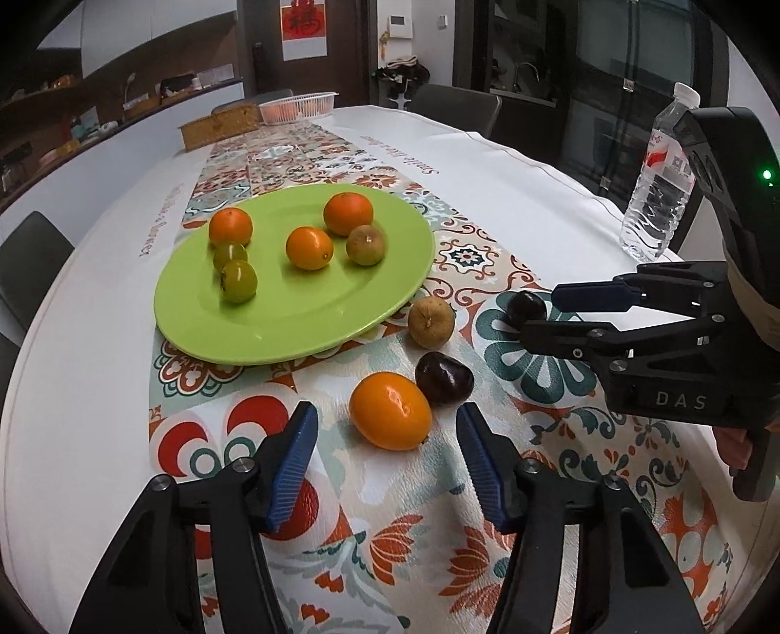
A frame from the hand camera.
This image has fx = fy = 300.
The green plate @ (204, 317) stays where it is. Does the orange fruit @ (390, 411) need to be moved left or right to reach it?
left
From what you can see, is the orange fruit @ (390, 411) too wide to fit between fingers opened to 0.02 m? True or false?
true
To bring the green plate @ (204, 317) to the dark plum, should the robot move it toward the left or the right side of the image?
right
